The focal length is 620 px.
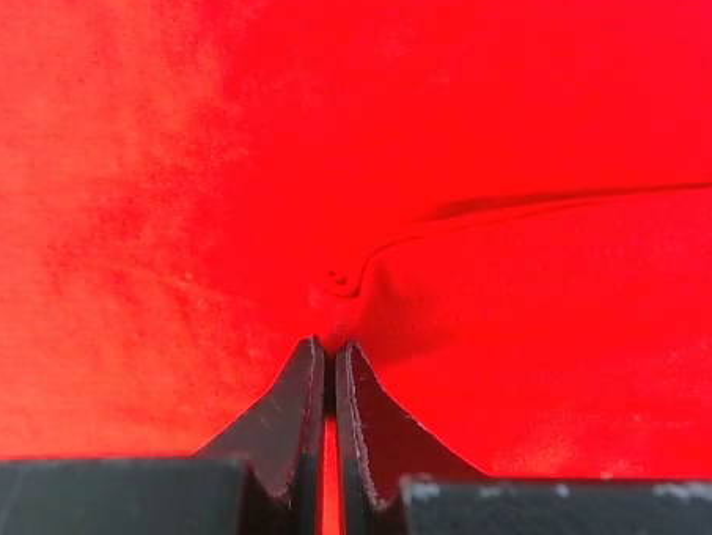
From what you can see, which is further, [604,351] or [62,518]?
[604,351]

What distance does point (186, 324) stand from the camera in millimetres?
186

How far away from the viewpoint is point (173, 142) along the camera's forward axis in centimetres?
16.2

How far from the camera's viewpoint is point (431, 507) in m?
0.032

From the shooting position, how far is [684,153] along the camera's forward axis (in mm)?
150

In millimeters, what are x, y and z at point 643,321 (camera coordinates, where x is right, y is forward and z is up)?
(78, 169, -15)

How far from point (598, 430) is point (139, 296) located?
143 millimetres

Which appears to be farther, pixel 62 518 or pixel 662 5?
pixel 662 5

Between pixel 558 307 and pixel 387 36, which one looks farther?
pixel 558 307

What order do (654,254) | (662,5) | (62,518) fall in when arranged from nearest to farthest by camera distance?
1. (62,518)
2. (662,5)
3. (654,254)

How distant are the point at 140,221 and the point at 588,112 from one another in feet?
0.396

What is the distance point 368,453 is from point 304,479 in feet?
0.046

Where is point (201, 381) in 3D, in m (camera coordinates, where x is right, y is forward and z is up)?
(-0.049, 0.194, -0.036)

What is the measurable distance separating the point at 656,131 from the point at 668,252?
3.2 centimetres

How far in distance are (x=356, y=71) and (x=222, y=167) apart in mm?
43

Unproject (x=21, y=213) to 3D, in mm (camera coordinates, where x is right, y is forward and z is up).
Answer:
(-97, 175, 16)

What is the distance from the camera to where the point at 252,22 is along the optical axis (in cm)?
14.7

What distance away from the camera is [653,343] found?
171 mm

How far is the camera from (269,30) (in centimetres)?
14.8

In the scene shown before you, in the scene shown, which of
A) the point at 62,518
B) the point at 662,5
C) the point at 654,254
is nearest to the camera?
the point at 62,518

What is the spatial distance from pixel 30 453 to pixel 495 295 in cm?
17.2

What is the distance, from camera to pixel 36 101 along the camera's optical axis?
161 millimetres

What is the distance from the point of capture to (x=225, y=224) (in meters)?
0.170
